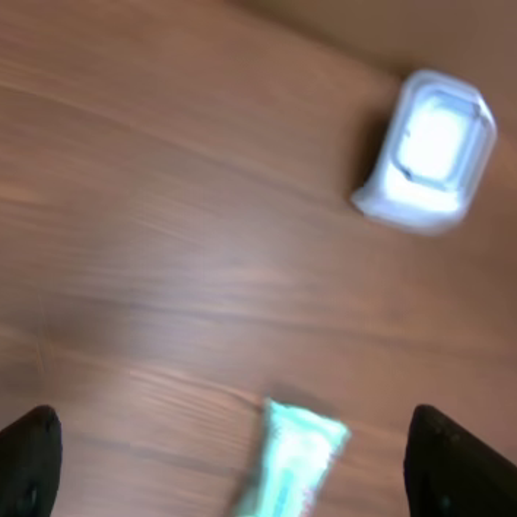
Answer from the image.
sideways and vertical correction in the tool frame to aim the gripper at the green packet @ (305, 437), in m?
Move 0.076 m to the right and 0.275 m down.
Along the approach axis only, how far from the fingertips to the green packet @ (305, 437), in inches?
Close to 10.3 in.
